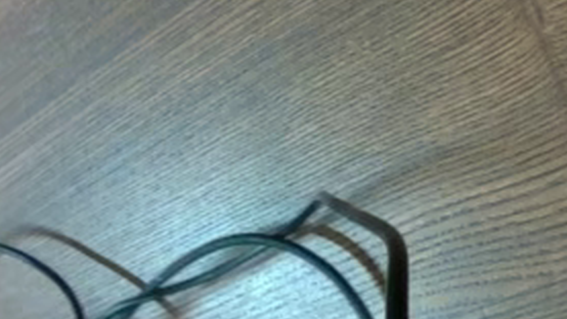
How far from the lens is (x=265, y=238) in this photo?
0.835 feet

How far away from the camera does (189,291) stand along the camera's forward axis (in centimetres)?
27.6

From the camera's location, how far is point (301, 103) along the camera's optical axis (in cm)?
24.6

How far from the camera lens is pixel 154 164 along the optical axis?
28.9 centimetres

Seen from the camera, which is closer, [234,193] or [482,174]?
[482,174]

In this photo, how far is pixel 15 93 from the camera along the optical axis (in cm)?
34.2

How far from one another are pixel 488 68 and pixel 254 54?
3.66 inches

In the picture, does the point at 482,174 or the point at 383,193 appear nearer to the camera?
the point at 482,174

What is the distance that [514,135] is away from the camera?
19.8 centimetres

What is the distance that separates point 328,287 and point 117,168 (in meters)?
0.11

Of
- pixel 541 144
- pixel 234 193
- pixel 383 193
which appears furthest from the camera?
pixel 234 193

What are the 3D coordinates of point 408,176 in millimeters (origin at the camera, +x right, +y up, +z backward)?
(42, -6, -220)

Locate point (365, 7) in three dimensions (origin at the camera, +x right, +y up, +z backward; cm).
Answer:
(2.9, 5.3, -23.0)

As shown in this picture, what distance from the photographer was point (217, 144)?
0.27 meters

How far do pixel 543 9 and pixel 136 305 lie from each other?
0.666ft

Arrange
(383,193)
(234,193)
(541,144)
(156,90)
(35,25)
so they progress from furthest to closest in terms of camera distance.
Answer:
1. (35,25)
2. (156,90)
3. (234,193)
4. (383,193)
5. (541,144)

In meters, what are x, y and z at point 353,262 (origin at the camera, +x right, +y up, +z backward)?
(0.025, -0.036, -0.232)

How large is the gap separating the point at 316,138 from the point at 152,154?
81 millimetres

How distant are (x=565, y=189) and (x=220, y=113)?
137 millimetres

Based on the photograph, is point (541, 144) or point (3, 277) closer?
point (541, 144)

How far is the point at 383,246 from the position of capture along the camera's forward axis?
0.23 meters

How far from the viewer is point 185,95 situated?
279mm

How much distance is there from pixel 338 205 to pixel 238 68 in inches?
2.69
